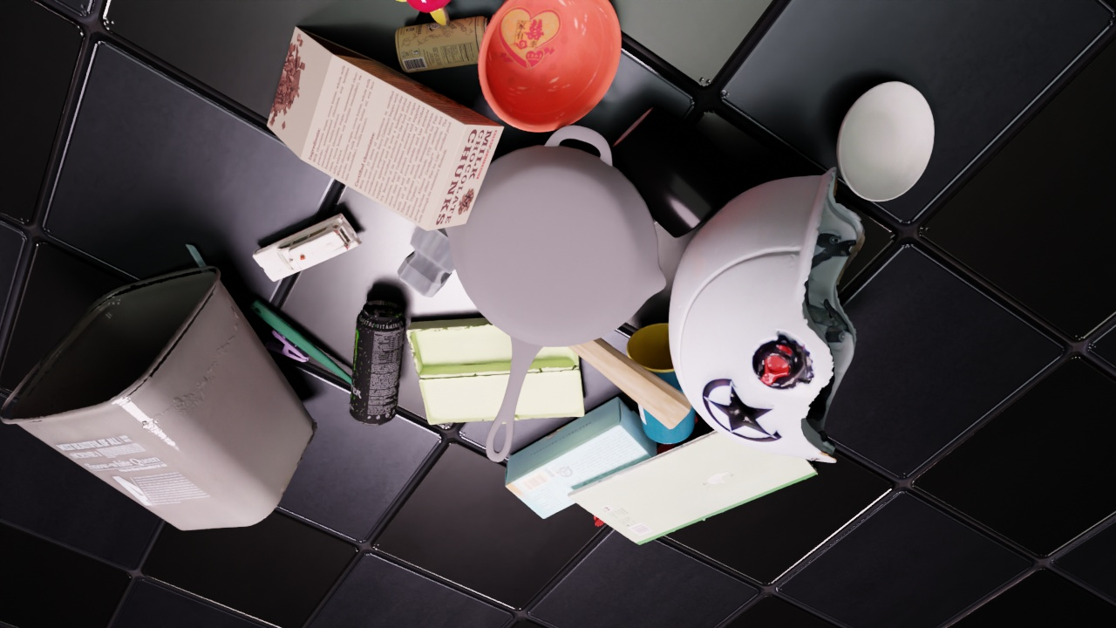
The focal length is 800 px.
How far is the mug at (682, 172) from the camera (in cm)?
73.9
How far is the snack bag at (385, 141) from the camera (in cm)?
70.2
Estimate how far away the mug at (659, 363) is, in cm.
87.4
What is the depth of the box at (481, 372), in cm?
90.0
